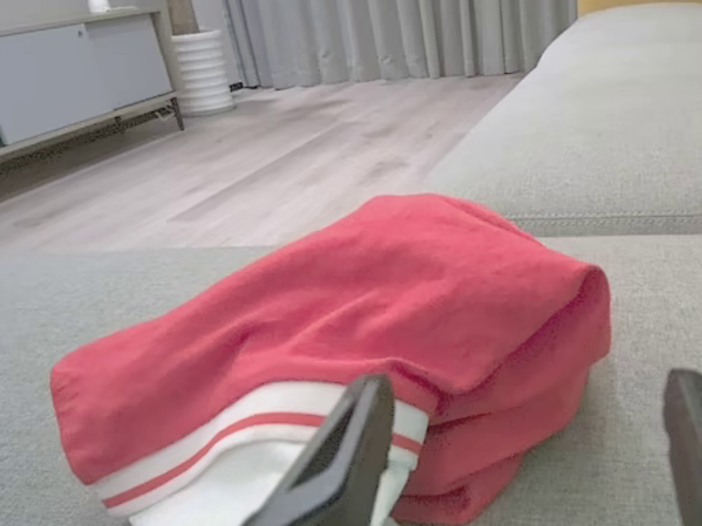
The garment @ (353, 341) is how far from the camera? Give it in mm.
I'd say 210 mm.
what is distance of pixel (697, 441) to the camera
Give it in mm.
Maybe 80 mm.
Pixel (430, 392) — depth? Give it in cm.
Roughly 20.6 cm from the viewpoint.
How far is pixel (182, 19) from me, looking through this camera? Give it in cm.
Pixel (182, 19) sits about 358.4 cm away.
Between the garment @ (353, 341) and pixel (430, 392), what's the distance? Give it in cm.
approx 2.8 cm
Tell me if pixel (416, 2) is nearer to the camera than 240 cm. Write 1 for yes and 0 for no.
0
